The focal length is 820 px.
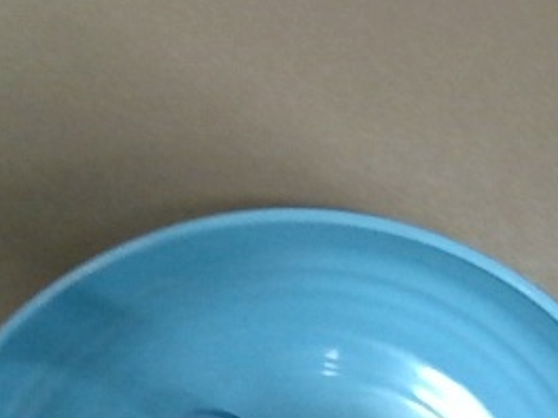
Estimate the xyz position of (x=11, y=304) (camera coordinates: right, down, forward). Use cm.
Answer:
(-6.9, 2.6, 22.2)

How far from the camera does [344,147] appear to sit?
21.8 centimetres

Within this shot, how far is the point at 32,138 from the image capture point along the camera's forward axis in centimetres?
22.4

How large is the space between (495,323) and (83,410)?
10.7 cm

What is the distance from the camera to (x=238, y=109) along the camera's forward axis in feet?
0.724

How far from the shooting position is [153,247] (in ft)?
0.641

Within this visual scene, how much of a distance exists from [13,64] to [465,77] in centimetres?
11.6

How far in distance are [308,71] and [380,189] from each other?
3.6cm

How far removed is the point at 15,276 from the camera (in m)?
0.222

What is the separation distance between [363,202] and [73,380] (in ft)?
0.284

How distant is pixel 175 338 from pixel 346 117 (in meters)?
0.072

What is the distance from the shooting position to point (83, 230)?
22.2cm

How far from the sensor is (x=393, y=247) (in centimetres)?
19.6

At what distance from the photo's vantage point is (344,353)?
210 millimetres

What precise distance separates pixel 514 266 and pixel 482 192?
21 millimetres

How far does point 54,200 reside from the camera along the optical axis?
8.77 inches

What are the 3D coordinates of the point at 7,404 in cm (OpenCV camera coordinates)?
(-6.6, 4.8, 20.4)

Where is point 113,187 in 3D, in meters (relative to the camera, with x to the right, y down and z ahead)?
(-0.042, -0.005, 0.222)
